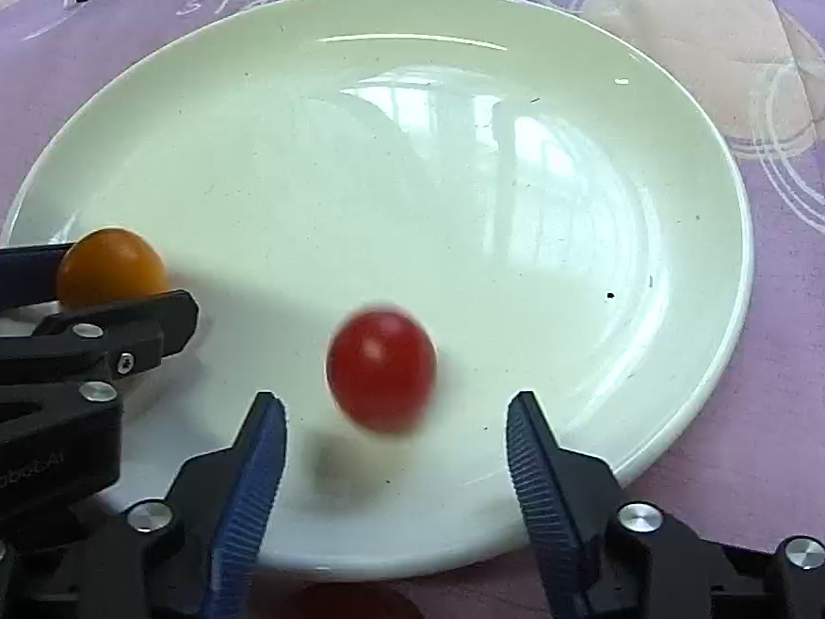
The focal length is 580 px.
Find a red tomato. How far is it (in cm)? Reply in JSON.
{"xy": [381, 360], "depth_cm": 14.3}
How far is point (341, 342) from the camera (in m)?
0.149
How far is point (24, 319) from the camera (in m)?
0.155
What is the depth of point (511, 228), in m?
0.193
